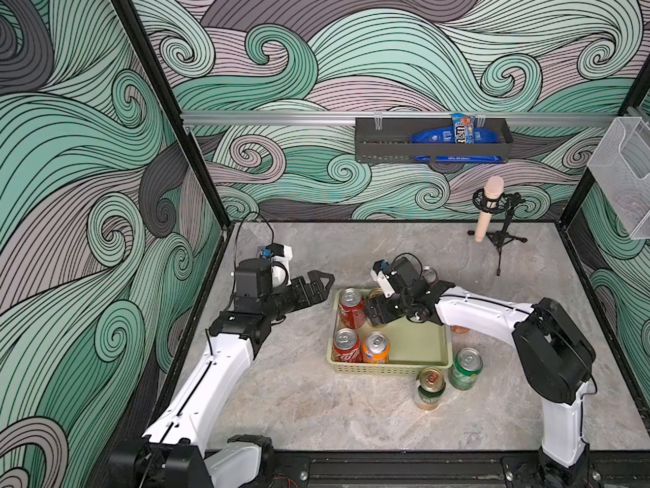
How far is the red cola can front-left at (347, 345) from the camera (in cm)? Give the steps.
Opposite edges: (347, 327), (347, 363)
True size ~ 8.2 cm
Size in pixels = 363 - 327 = 36 px
Focal length ~ 360 px
Distance = focal length * true size / size in pixels = 360 * 8.2 / 36 = 82.0 cm
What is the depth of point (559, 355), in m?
0.510
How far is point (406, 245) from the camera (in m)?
1.175
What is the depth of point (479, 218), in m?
1.025
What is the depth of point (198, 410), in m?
0.444
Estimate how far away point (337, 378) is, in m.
0.889
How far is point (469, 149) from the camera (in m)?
0.902
